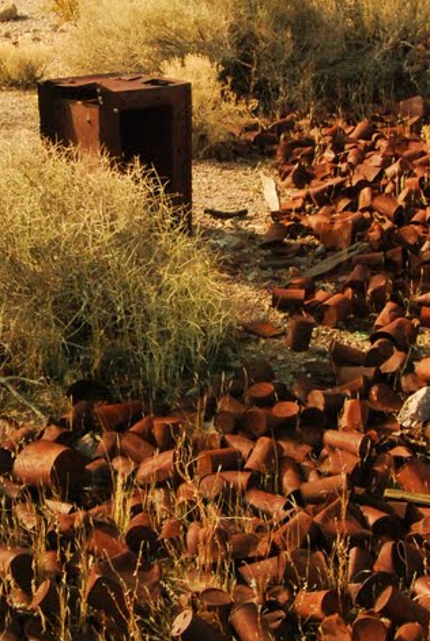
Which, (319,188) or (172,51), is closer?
(319,188)

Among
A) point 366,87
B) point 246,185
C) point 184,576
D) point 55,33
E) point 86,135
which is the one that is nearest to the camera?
point 184,576

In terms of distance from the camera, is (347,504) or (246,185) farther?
(246,185)

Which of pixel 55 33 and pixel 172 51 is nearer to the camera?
pixel 172 51

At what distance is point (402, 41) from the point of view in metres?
8.80

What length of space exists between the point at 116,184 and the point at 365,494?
1913mm

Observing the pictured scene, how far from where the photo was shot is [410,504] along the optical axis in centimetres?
387

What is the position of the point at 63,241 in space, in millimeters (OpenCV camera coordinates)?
(-625, -325, 4913)

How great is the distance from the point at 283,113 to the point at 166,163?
2.62 meters

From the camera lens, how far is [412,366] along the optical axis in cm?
478

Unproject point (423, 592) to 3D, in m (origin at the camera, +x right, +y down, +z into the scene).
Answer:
(0.58, 0.75, 3.43)

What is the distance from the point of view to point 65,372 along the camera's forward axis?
478cm

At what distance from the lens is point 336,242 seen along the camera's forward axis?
6.00 m

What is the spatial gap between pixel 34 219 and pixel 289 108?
159 inches

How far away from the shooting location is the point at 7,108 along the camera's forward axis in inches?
357

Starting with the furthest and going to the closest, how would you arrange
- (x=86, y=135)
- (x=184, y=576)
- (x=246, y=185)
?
(x=246, y=185) > (x=86, y=135) > (x=184, y=576)

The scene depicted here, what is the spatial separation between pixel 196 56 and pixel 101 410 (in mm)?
4785

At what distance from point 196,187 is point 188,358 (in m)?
2.53

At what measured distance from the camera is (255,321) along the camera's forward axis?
5233mm

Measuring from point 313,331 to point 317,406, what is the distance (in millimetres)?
927

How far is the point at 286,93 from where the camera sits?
28.3 feet

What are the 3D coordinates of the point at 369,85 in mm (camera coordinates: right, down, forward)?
(1103, -1685, 8594)

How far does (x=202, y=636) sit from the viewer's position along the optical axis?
3279 mm
